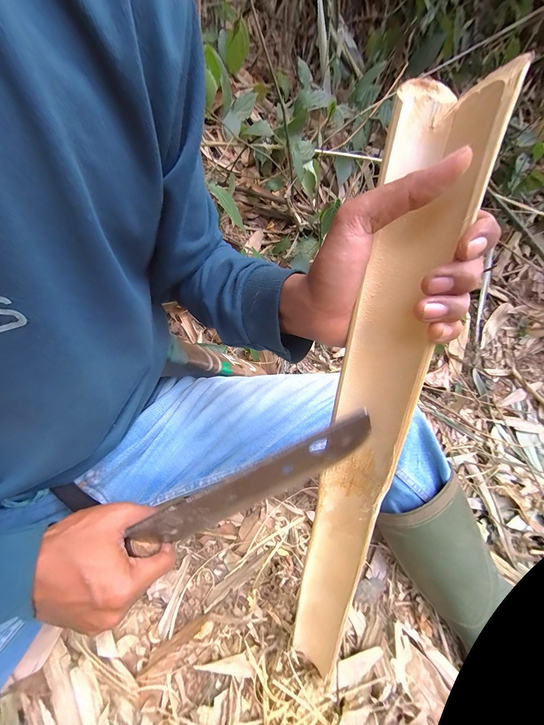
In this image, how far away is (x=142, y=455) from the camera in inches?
13.41

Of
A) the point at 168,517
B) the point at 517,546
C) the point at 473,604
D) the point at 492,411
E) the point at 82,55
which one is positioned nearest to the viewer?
the point at 82,55

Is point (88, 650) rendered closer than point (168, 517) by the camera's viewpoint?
No

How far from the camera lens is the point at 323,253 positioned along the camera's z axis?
0.171 meters

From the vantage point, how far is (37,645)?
0.314 m

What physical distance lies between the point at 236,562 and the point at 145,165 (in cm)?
47.9

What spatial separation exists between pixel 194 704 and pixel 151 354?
411mm

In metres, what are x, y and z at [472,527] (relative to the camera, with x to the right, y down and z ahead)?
(0.294, 0.242, 0.388)

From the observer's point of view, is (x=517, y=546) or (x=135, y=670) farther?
(x=517, y=546)

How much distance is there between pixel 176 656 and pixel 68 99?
0.536 m

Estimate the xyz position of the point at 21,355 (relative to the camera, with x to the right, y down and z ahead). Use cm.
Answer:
(-16.8, -0.5, 17.8)

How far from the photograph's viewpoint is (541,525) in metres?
0.551

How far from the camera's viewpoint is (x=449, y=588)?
1.210 feet

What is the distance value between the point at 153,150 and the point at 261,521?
1.527ft

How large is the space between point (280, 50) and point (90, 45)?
1.385 meters

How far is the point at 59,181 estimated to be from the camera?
0.500 ft

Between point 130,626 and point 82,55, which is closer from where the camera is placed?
point 82,55

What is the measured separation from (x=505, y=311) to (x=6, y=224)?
1047 mm

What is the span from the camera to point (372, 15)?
1.117 meters

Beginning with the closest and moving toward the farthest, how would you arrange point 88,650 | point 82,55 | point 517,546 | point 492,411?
point 82,55 → point 88,650 → point 517,546 → point 492,411

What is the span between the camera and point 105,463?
30.2cm

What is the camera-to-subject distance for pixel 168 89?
17.3 centimetres

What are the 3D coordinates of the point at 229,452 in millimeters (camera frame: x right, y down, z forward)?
(-56, 119, 352)
